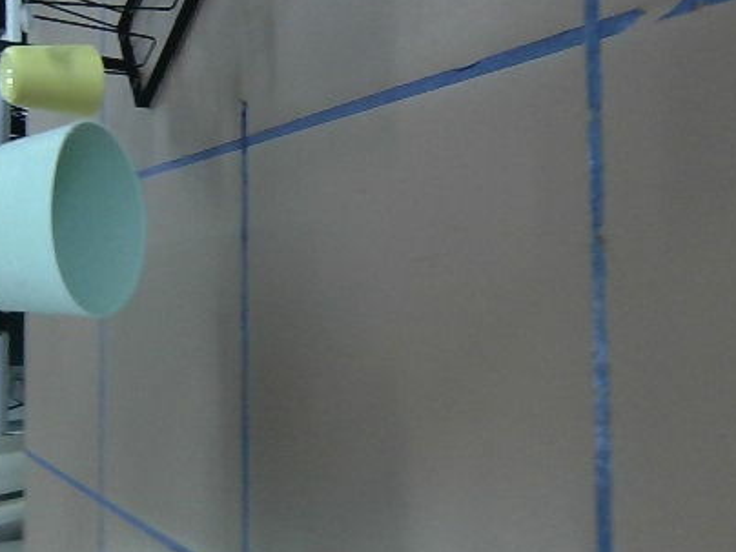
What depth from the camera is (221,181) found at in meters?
0.81

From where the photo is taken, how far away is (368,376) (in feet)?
1.98

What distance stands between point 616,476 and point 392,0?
0.35 m

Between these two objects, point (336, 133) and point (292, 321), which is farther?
point (292, 321)

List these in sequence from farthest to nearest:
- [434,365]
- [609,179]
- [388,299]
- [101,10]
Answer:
[101,10], [388,299], [434,365], [609,179]

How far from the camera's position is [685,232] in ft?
1.28

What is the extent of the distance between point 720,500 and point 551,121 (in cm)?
21.1

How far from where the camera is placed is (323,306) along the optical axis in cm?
65.4

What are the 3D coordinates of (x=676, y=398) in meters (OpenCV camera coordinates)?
(0.145, 0.057, 0.395)

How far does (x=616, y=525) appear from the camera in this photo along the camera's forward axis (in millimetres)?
424

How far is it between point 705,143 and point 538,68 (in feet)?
0.39

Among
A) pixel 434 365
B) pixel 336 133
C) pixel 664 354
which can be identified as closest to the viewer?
pixel 664 354

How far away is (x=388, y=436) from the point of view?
1.912 feet

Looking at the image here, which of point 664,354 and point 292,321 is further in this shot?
point 292,321

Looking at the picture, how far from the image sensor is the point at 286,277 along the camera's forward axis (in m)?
0.70

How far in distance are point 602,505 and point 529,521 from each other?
0.06 meters

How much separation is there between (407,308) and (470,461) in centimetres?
11.1

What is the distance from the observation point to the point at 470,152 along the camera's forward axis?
20.27 inches

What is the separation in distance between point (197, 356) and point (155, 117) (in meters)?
0.28

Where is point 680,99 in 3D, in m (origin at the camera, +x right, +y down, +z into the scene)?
(0.148, -0.084, 0.393)

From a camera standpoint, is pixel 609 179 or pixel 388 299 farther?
pixel 388 299

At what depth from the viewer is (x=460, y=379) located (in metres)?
0.52

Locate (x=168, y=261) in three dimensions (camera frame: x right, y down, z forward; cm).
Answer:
(-21.5, -1.6, 91.1)
